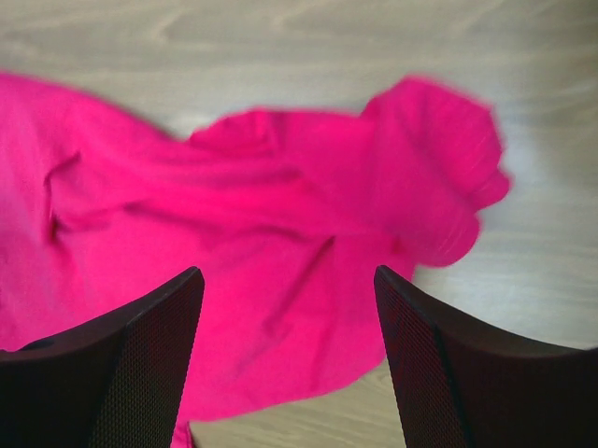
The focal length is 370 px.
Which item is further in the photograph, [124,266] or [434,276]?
[124,266]

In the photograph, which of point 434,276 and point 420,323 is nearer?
point 420,323

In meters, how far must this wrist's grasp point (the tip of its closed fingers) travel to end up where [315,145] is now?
0.151

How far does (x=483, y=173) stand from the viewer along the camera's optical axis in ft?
0.804

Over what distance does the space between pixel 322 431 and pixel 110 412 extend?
296 mm

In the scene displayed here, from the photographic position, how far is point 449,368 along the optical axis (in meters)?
0.075

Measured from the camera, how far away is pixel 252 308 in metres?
0.320

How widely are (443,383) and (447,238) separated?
155 millimetres

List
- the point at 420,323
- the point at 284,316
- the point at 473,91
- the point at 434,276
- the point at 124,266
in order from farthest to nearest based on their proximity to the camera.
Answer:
the point at 124,266
the point at 284,316
the point at 434,276
the point at 473,91
the point at 420,323

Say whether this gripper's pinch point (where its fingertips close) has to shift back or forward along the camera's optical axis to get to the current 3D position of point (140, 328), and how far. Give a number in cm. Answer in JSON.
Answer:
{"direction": "back", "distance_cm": 5.6}

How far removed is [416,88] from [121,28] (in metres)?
0.256

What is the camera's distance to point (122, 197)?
0.334 m

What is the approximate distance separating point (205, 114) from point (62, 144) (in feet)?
0.509

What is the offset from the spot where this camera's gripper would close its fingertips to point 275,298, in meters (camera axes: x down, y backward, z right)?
(0.041, -0.162, -0.016)

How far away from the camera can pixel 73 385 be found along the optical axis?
6.6 cm

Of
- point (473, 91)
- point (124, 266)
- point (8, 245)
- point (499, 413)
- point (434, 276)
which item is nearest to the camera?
point (499, 413)

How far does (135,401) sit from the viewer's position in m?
0.091

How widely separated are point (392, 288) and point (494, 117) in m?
0.187

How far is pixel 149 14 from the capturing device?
0.308m

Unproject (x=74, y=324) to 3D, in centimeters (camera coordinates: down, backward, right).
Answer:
(10.4, -38.8, -24.1)

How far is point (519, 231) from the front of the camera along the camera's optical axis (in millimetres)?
256

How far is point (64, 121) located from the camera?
1.136ft

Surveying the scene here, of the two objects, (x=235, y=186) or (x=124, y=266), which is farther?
(x=124, y=266)

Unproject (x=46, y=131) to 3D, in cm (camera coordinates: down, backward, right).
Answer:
(-9.2, -35.1, -24.5)

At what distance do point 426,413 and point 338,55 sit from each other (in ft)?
0.819

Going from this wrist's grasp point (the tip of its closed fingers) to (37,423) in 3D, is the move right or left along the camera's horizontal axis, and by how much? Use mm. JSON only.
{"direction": "left", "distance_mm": 38}

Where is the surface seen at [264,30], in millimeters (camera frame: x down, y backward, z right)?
(-152, -283, -28)
